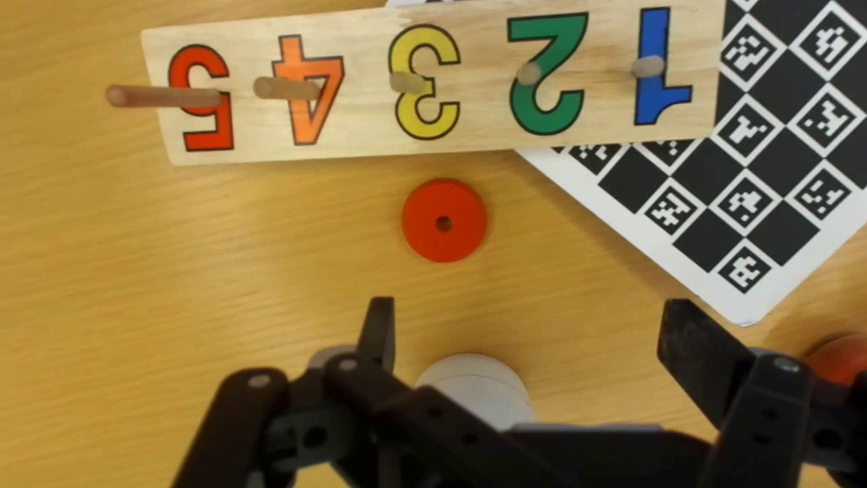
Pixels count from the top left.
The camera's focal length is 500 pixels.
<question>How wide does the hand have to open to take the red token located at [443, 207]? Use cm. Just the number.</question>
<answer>3.7</answer>
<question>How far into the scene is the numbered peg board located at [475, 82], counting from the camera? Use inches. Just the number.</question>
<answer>7.2</answer>
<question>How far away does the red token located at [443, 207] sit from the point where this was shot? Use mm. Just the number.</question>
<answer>211</answer>
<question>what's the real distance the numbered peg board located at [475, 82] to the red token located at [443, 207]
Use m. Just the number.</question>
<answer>0.053</answer>
